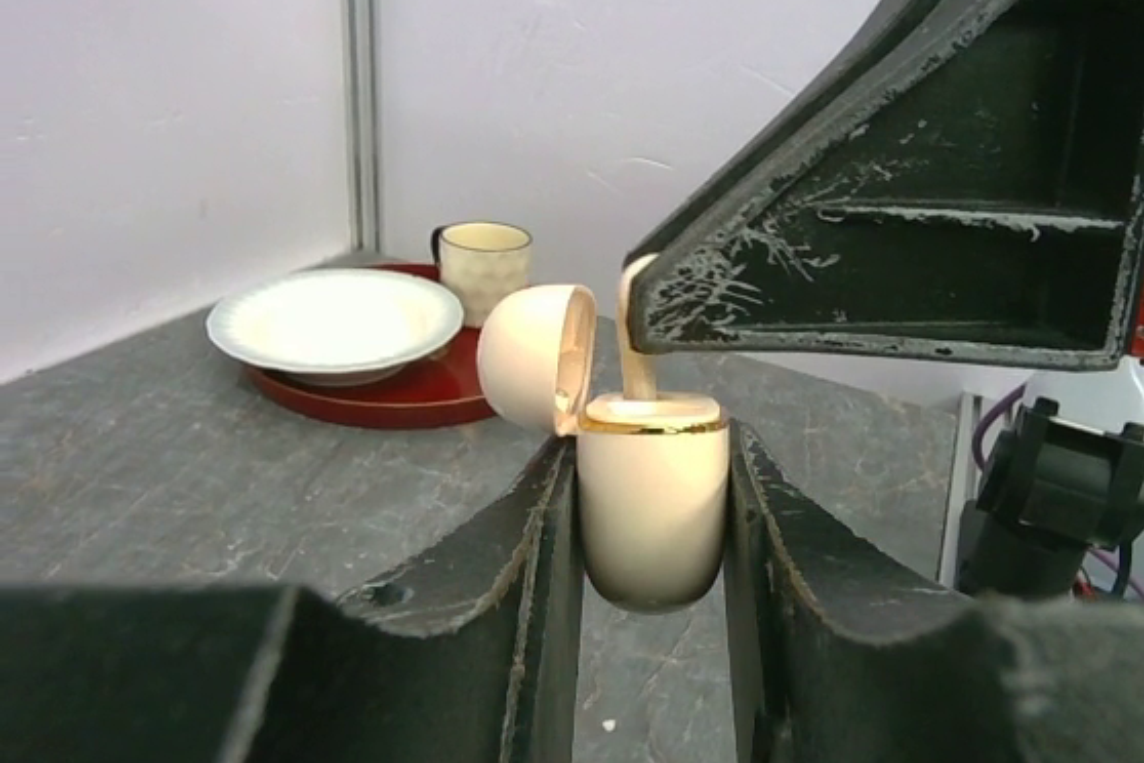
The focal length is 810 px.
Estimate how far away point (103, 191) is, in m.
0.690
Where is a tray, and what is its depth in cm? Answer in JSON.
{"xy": [435, 392], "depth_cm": 67.5}
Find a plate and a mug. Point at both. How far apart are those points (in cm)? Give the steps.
Plate: pixel (324, 325), depth: about 72.8 cm
Mug: pixel (480, 257), depth: about 75.5 cm
Difference across the image: about 15.0 cm
Depth difference = 75.5 - 72.8 = 2.7 cm
Straight-line distance = sqrt(difference across the image^2 + depth difference^2) = sqrt(15.0^2 + 2.7^2) = 15.2 cm
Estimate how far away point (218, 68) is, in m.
0.762
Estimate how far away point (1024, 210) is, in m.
0.133
